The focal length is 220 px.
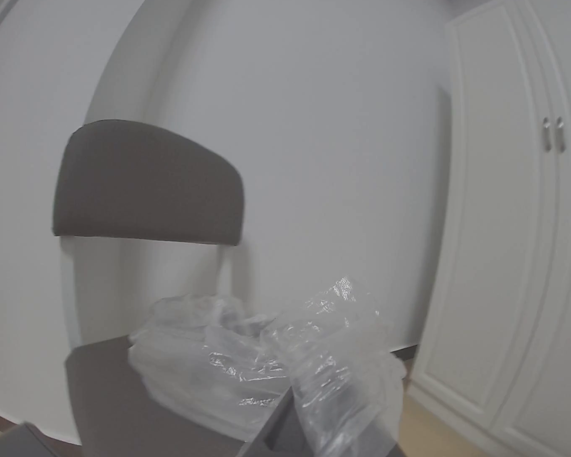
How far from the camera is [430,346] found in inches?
25.08

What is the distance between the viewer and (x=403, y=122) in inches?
34.29

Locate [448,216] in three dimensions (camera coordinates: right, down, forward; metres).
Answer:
(0.592, -0.060, 0.663)

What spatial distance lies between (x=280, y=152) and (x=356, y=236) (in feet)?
1.38

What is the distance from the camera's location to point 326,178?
2.501 ft

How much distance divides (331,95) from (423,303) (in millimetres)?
1090

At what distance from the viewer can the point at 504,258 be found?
1.475 feet

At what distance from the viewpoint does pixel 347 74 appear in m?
0.77

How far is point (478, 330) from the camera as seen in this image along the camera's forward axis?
477 mm

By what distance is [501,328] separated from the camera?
0.41 meters

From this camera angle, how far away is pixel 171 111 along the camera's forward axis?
0.59 metres

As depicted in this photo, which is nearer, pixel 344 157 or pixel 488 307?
pixel 488 307

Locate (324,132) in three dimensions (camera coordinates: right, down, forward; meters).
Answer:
(0.134, -0.349, 0.754)

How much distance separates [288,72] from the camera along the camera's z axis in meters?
0.70

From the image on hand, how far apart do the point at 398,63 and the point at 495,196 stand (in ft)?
2.67

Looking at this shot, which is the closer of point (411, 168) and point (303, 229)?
point (303, 229)

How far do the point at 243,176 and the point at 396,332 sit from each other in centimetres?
98.1

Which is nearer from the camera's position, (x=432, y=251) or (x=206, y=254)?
(x=206, y=254)

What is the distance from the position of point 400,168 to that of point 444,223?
424mm

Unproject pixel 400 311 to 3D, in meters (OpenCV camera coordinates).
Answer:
(0.558, 0.402, 0.915)

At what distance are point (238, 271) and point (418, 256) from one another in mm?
844
